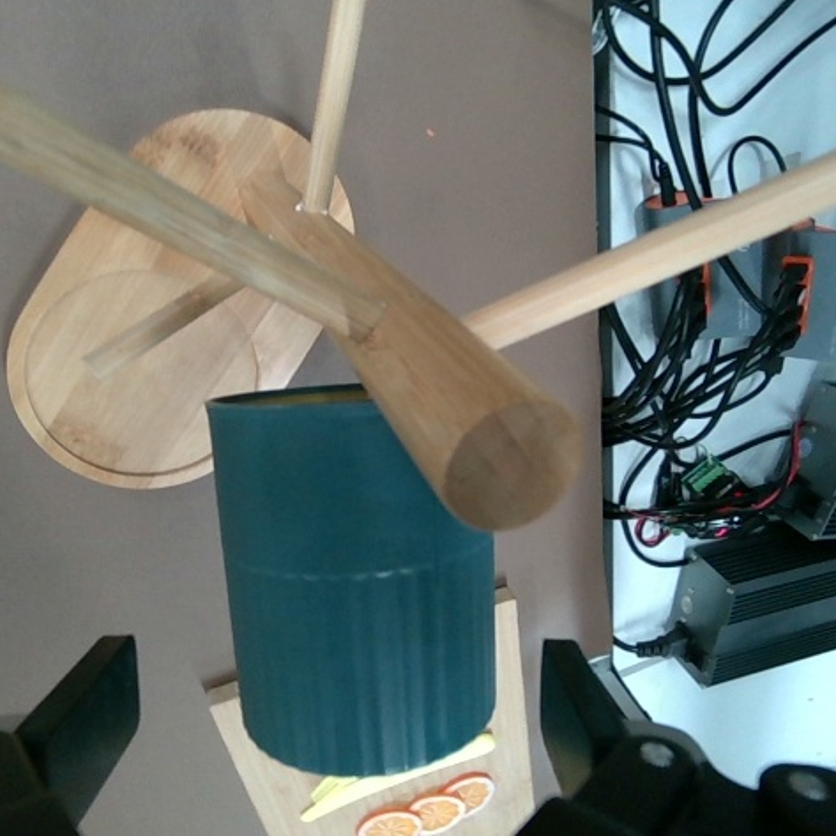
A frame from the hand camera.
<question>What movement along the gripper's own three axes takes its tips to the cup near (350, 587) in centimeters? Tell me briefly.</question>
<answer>0 cm to the right, 2 cm up and 0 cm back, relative to the hand.</answer>
